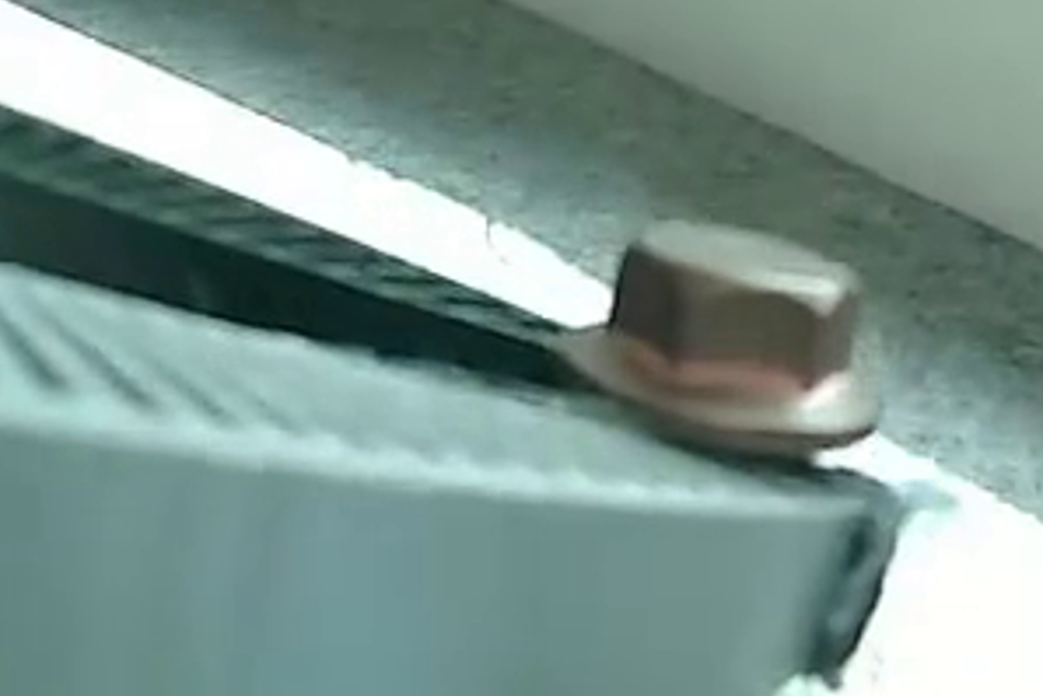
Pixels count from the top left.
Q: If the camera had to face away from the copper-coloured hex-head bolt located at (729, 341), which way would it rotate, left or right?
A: left
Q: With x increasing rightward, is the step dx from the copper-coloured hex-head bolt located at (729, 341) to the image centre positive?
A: no
